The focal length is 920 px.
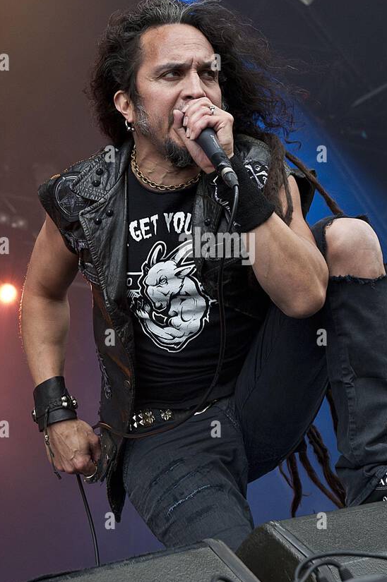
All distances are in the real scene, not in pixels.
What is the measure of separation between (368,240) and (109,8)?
2.84 meters

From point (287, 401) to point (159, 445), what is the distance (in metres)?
0.32

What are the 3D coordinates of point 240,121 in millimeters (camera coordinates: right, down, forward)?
(122, -441, 2395)

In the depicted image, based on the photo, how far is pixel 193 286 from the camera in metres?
2.17

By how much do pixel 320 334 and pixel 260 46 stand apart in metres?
0.86

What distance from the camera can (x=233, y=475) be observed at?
2.14m

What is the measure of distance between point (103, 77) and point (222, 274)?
741 millimetres

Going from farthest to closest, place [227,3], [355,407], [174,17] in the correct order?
[227,3]
[174,17]
[355,407]

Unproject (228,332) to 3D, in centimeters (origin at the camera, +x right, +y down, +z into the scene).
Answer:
(8, 10, 219)

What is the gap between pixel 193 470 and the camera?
2.06 meters

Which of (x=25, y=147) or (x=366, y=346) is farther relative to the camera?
(x=25, y=147)

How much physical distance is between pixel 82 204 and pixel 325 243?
629mm

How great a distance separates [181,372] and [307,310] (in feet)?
1.40

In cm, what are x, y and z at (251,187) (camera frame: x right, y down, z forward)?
(12, -21, 187)

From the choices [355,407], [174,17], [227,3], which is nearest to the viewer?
[355,407]

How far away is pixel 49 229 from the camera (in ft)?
7.96

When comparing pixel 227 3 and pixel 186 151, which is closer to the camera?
pixel 186 151

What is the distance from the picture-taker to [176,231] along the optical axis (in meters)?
2.19

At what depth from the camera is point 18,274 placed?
177 inches

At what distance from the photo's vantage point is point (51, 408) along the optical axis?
7.61 feet

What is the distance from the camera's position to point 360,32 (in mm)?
4418

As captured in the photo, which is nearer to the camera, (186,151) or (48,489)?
(186,151)

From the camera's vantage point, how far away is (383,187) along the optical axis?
4565 mm
